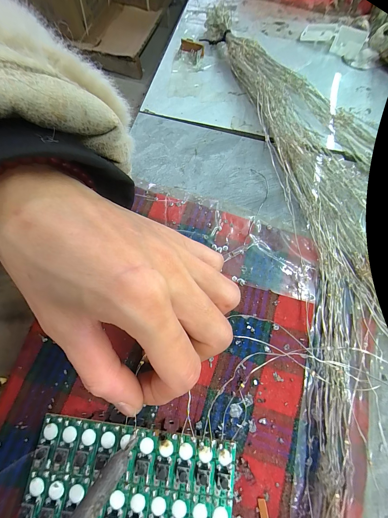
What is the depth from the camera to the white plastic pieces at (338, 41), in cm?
19.8
